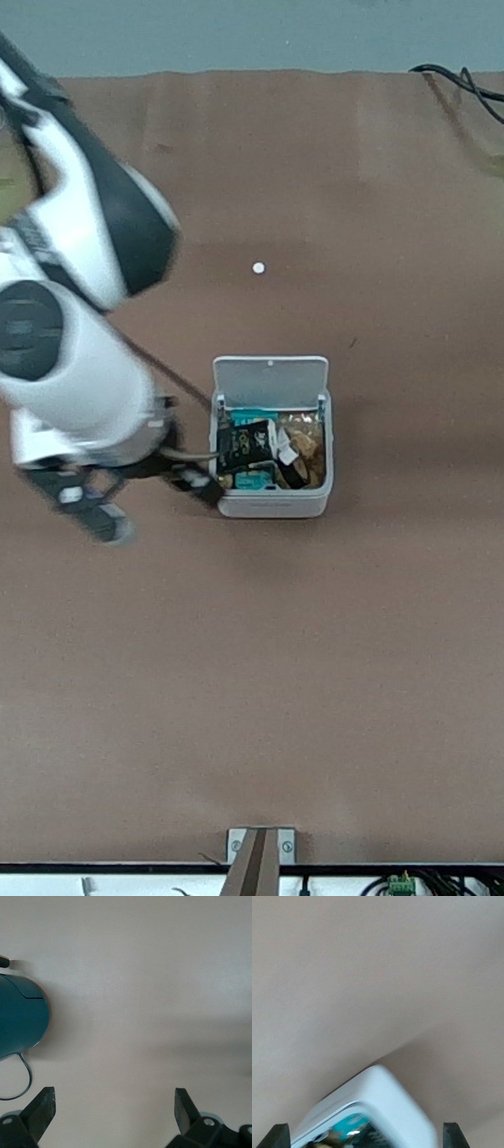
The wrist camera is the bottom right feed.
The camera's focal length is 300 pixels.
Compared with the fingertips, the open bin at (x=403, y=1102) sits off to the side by 4 cm right.
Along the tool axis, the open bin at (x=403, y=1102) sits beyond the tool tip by 21 cm.
